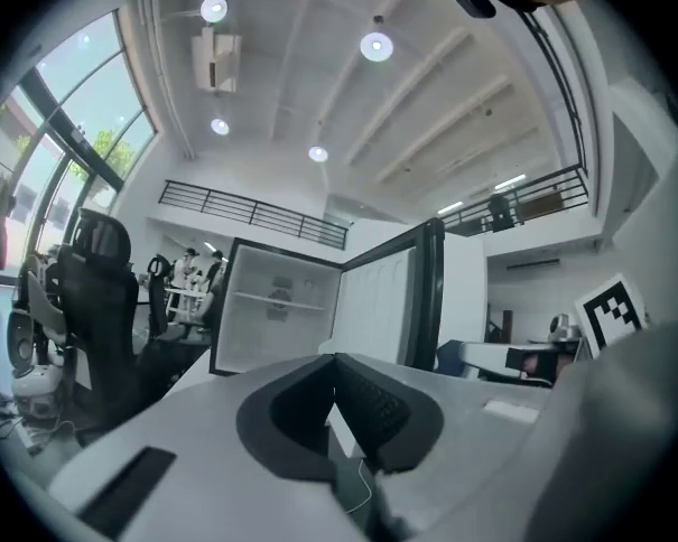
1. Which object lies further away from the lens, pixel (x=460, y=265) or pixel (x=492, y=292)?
Pixel (x=492, y=292).
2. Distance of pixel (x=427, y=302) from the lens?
0.7 feet.
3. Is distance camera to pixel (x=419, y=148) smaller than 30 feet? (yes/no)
Yes.
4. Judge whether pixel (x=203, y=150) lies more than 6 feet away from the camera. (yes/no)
Yes.
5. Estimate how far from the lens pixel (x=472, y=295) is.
5.8 feet.
